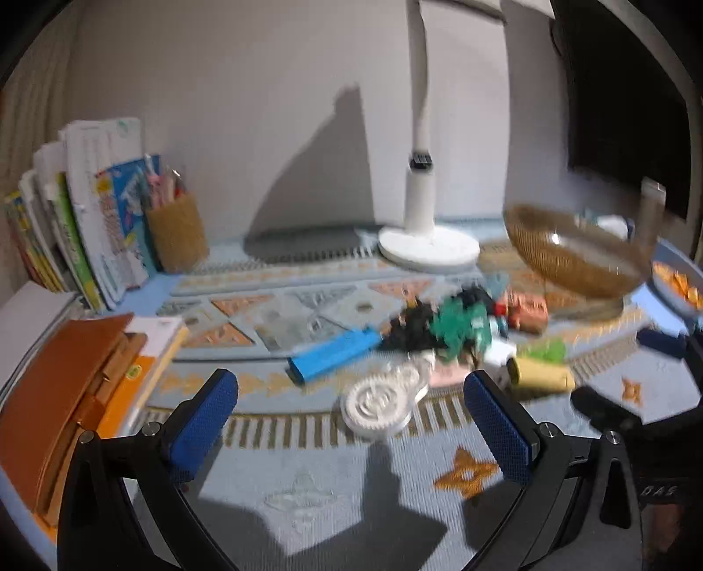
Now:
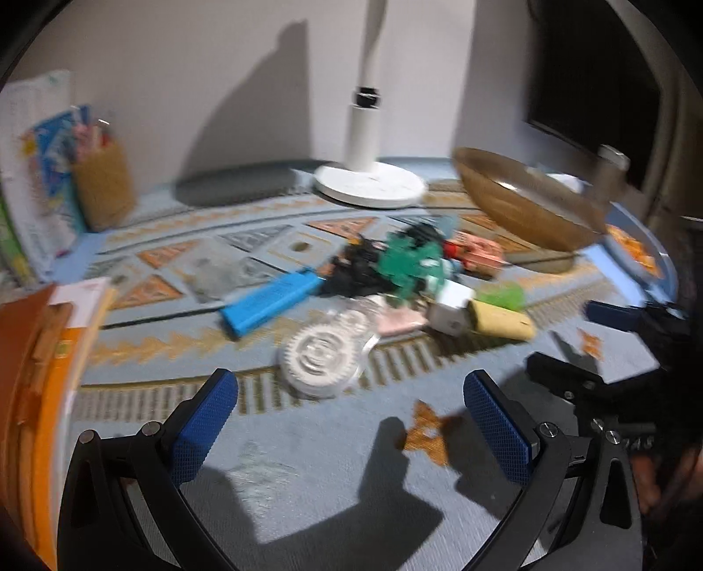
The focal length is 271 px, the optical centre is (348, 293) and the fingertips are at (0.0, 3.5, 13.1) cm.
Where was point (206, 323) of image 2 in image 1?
[275, 370]
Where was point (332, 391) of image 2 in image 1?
[383, 434]
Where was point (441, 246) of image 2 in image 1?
[490, 307]
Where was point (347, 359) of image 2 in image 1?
[399, 407]
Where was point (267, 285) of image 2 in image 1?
[331, 340]
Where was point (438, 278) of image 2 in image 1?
[485, 338]
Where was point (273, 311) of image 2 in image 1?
[336, 363]
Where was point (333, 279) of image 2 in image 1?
[390, 338]
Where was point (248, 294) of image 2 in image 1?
[313, 347]
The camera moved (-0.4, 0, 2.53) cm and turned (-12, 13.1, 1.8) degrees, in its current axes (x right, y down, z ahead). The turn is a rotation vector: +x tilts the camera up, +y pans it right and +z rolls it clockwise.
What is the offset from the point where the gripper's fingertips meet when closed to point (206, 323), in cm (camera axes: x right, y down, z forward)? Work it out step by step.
Same point in image 1: (275, 370)
Lens distortion: too large to triangulate
Estimated depth ≈ 17.8 cm
Right of the camera ≈ -10.4 cm
Down from the camera ≈ 2.2 cm
From the fingertips = (right, down, depth) - fingertips = (-10.4, 2.2, 17.8) - (0.0, 3.5, 13.1) = (-10.4, -1.3, 4.7) cm
Would the fingertips close on that exact spot? no
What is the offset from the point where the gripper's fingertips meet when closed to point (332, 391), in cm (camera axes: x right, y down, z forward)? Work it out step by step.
Same point in image 1: (383, 434)
Lens distortion: too large to triangulate
Estimated depth ≈ 14.3 cm
Right of the camera ≈ -0.9 cm
Down from the camera ≈ 5.4 cm
From the fingertips = (right, down, depth) - fingertips = (-0.9, 5.4, 14.3) - (0.0, 3.5, 13.1) = (-0.9, 1.9, 1.2) cm
Would the fingertips close on that exact spot? no
